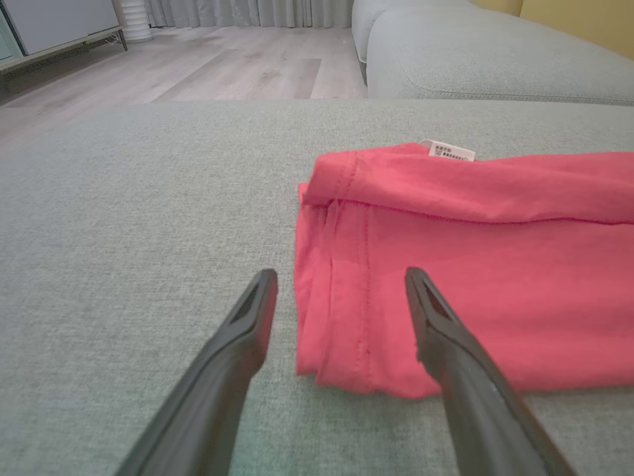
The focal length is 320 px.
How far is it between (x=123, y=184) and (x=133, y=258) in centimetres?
8.1

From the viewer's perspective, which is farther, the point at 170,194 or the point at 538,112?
the point at 538,112

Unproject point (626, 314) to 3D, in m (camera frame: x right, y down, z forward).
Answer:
(0.126, 0.031, 0.118)

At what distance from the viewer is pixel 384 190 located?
0.148 metres

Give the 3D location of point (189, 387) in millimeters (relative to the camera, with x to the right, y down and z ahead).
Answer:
(-25, 30, 64)

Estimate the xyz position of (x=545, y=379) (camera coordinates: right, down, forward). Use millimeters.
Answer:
(83, 51, 107)

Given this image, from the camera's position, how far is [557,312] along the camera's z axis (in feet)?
0.400

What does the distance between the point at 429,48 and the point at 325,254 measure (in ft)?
2.257

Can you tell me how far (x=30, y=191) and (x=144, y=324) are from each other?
17.4 cm

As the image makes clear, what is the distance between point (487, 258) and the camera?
0.476ft

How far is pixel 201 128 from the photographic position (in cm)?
29.6

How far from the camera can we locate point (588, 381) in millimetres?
105

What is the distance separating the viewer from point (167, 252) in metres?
0.170

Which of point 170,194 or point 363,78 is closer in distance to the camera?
point 170,194

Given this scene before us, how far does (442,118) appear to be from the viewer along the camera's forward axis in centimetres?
28.5

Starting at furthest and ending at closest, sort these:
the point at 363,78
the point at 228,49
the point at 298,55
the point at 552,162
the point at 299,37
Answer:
the point at 299,37 > the point at 228,49 > the point at 298,55 > the point at 363,78 > the point at 552,162

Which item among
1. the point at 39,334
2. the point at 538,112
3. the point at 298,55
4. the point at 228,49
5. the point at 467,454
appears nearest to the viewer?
the point at 467,454

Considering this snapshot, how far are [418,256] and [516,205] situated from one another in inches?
2.10

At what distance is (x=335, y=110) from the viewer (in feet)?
1.038

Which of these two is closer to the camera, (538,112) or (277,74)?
(538,112)

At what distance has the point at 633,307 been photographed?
0.389 ft

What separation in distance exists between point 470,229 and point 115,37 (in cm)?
324.2

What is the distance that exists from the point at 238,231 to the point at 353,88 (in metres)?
1.648
